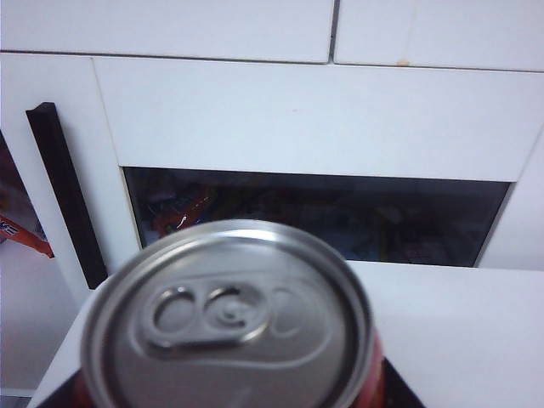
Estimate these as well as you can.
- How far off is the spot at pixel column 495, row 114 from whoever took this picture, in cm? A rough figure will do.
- It's about 22 centimeters away.
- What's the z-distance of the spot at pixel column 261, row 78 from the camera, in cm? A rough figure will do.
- Estimated at 21 centimeters.
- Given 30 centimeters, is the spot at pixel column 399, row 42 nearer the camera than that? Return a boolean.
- true
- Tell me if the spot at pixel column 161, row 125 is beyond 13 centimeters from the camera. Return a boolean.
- true
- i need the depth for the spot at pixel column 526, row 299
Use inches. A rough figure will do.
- Around 9 inches.
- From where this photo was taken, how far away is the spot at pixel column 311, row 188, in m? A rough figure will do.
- 0.26 meters from the camera.
